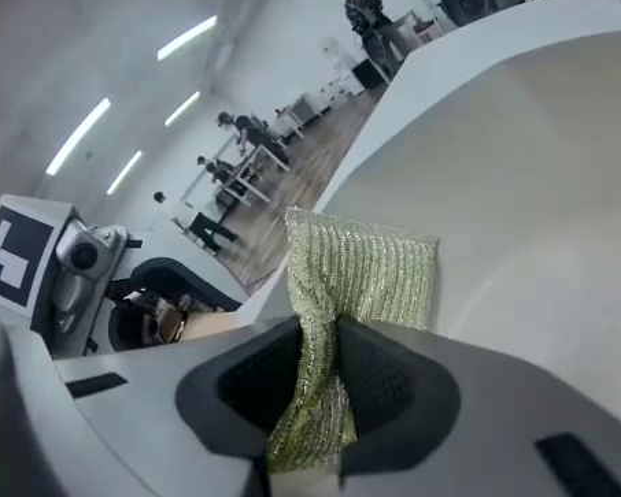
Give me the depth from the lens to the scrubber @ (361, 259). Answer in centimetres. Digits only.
11.7
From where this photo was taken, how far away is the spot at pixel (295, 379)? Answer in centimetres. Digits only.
10.6
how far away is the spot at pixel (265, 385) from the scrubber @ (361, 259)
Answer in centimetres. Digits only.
7.8
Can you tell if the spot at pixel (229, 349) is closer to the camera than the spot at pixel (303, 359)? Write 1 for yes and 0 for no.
1
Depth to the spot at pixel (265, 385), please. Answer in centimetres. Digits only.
8.2
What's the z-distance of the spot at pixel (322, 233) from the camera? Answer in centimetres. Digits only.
11.5
